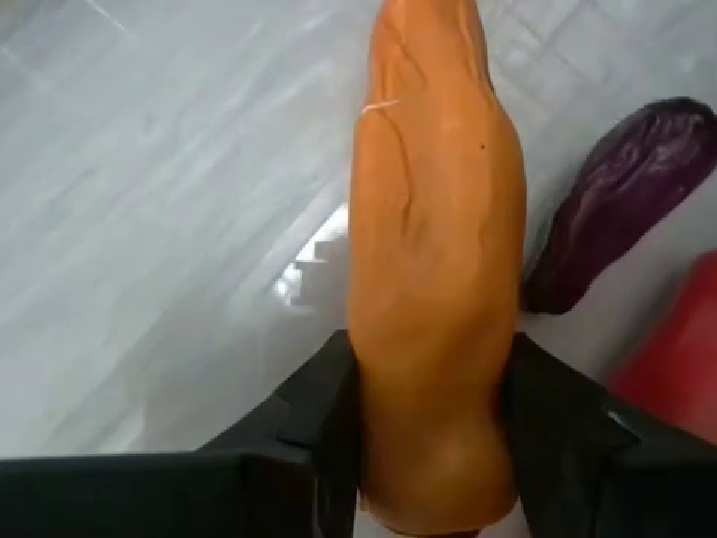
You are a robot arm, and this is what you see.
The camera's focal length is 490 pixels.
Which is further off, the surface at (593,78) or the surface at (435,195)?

the surface at (593,78)

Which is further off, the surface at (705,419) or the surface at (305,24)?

the surface at (305,24)

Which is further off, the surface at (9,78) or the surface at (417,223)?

the surface at (9,78)

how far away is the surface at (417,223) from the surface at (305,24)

6.6 centimetres

